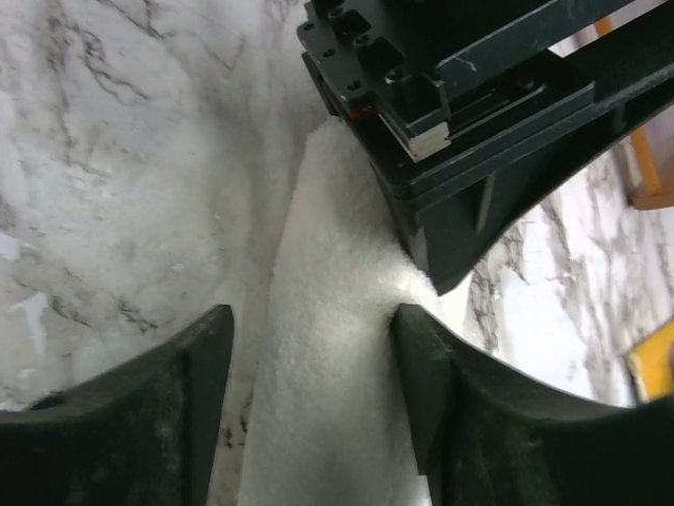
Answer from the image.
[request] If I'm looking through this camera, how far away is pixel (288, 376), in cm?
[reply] 14.2 centimetres
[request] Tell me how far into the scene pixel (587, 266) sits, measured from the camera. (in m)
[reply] 0.314 metres
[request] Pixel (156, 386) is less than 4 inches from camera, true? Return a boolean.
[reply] true
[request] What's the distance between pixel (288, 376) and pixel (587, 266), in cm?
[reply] 25.7 centimetres
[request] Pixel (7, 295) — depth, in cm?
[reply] 13.0 centimetres
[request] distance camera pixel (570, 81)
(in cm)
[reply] 10.0 centimetres
